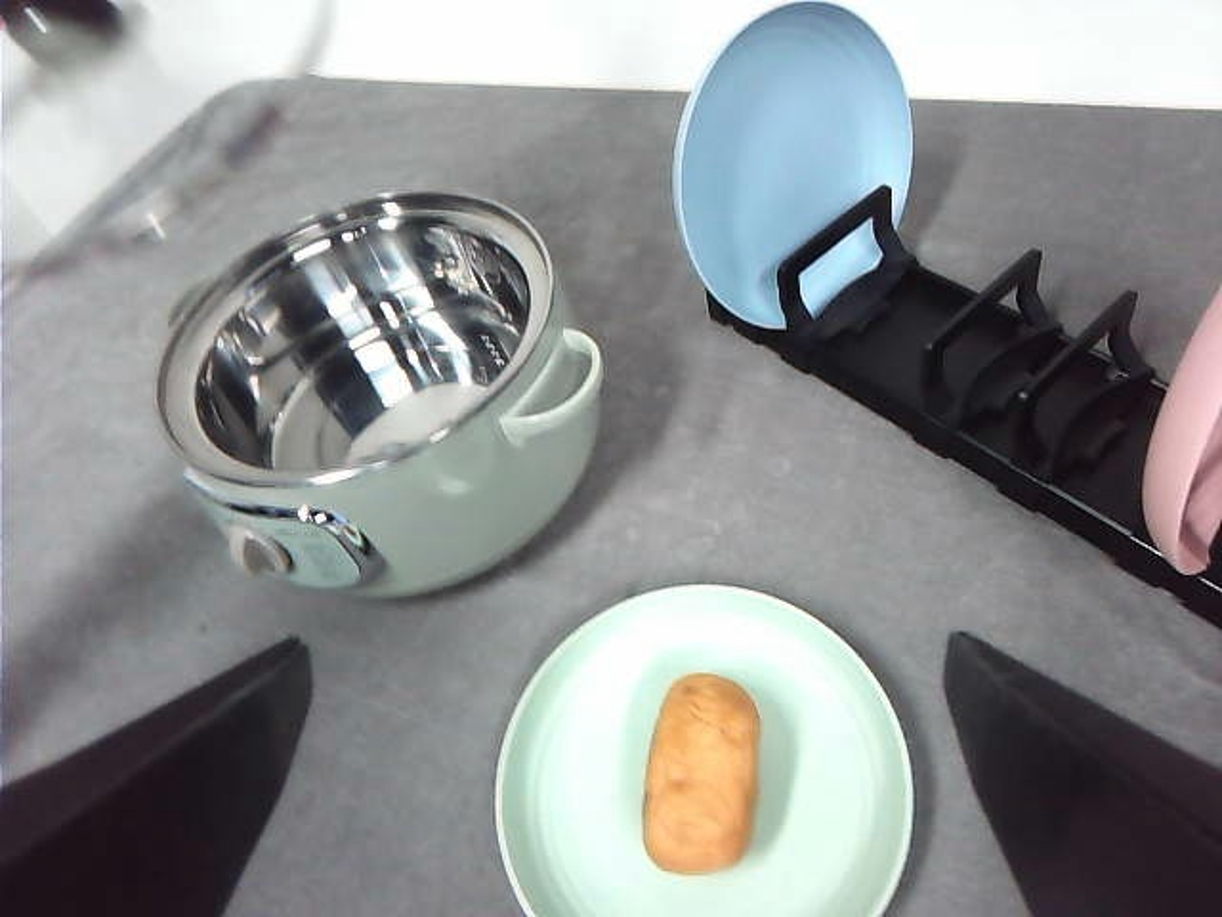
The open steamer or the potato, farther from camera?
open steamer
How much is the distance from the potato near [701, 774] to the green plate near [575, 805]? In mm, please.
83
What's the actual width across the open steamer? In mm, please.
221
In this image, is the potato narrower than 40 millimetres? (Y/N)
N.
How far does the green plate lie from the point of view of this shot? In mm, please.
438
